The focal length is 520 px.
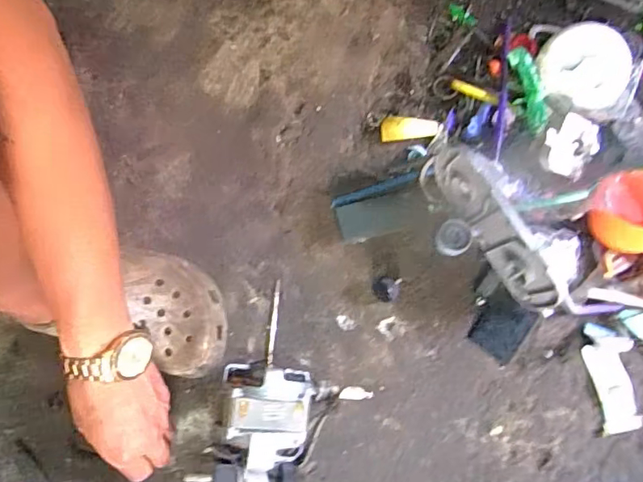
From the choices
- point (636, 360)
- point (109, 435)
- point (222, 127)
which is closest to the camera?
point (109, 435)

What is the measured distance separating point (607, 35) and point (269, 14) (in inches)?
14.94

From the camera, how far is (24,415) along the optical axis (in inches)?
20.77

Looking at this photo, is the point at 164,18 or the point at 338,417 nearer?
the point at 338,417

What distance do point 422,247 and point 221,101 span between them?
289 mm

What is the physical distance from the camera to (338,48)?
620mm

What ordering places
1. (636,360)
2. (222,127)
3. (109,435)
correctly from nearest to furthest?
1. (109,435)
2. (636,360)
3. (222,127)

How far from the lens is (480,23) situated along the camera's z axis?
24.18 inches

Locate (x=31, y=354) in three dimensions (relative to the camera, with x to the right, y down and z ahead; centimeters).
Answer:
(-30.3, 11.8, 54.2)

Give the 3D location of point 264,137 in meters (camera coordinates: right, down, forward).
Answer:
(-0.066, -0.120, 0.601)

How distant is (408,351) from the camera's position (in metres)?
0.548

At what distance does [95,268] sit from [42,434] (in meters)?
0.242

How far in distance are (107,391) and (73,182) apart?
183 millimetres

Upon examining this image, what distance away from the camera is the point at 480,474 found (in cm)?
51.8

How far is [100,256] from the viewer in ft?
1.298

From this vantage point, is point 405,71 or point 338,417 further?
point 405,71

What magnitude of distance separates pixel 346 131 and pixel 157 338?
30.4 cm

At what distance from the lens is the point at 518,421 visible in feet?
1.725

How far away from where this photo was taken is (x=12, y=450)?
1.702 feet

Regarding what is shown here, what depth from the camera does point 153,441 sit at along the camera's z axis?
1.510ft

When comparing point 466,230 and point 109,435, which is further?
point 466,230

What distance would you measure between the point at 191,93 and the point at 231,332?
0.285m

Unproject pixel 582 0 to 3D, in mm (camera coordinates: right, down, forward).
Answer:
(306, -281, 608)
